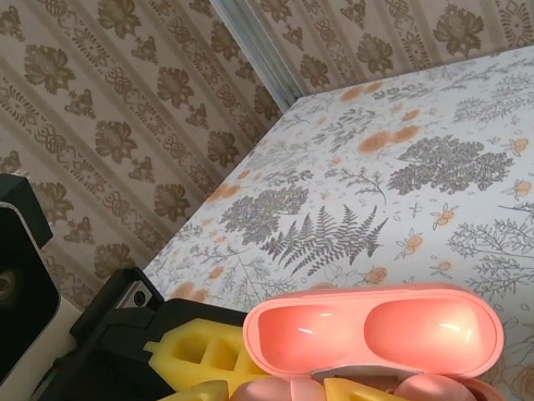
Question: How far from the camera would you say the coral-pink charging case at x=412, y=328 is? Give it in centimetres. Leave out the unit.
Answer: 9.6

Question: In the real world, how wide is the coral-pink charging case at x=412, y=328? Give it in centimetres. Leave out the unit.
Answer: 1.8

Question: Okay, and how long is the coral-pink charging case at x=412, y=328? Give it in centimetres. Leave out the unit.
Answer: 6.0

